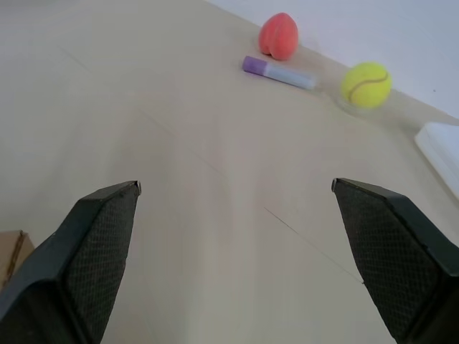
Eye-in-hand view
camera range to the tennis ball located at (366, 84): 39 cm.
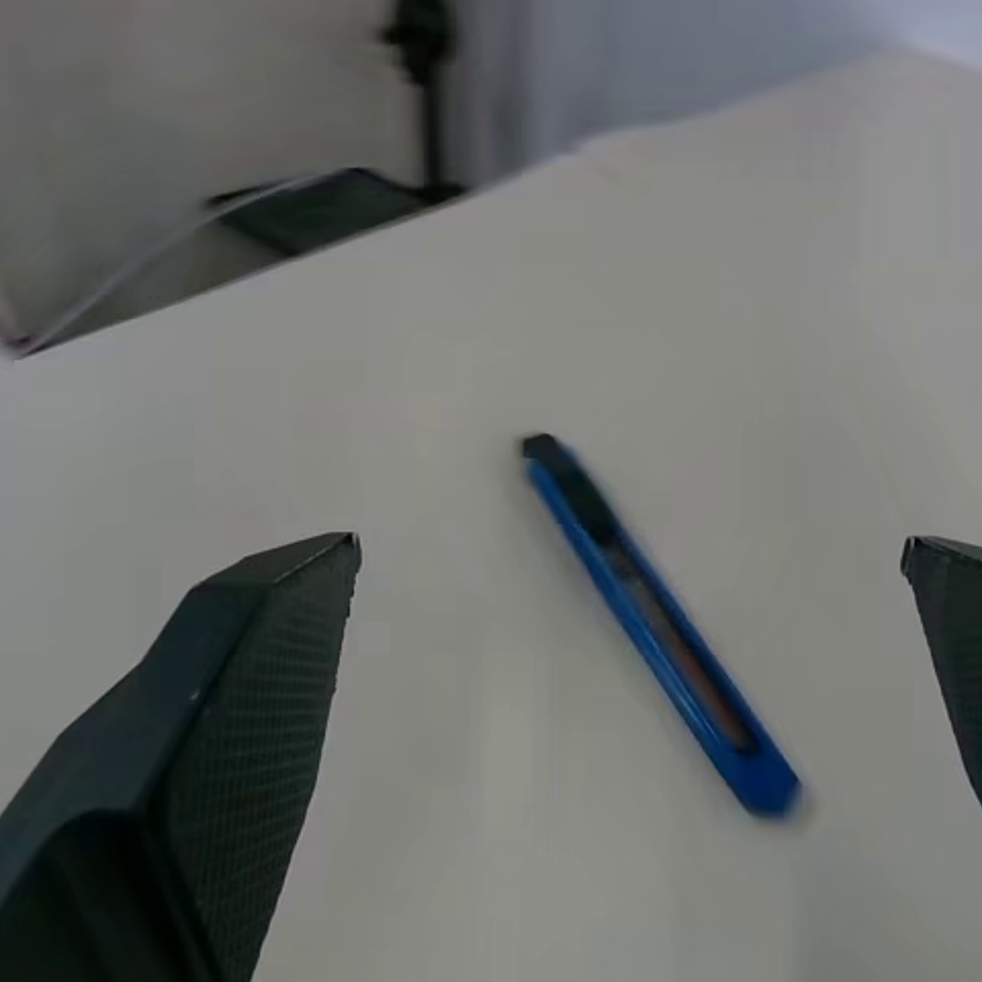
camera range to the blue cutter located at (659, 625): 20 cm.
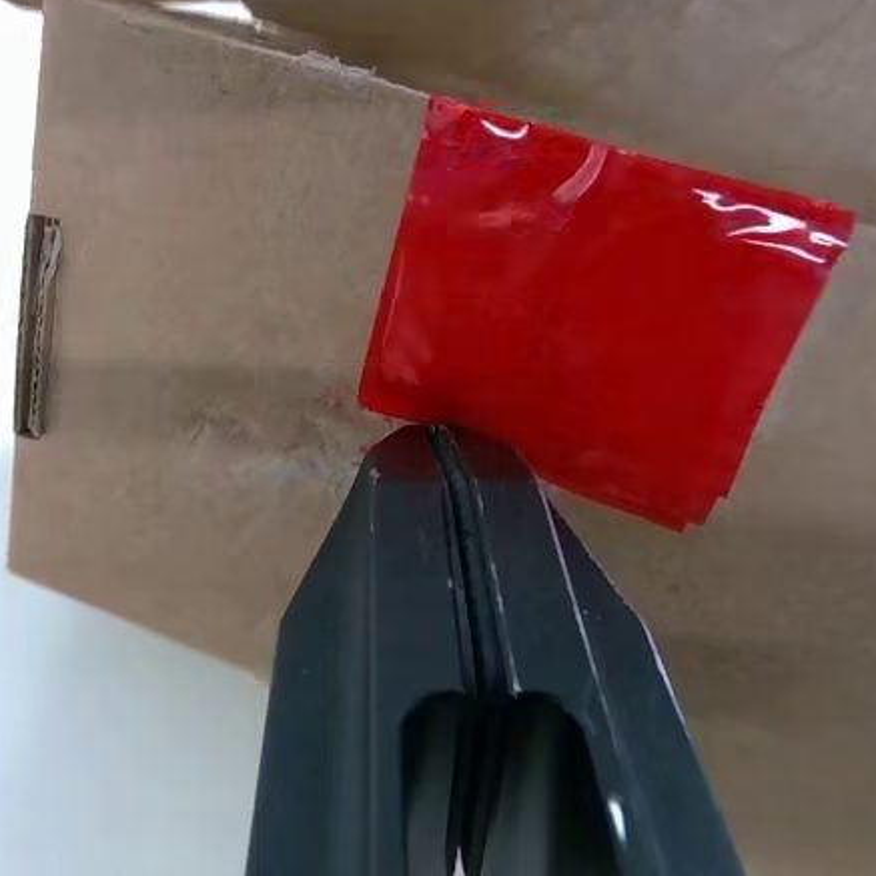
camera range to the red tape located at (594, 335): 9 cm.
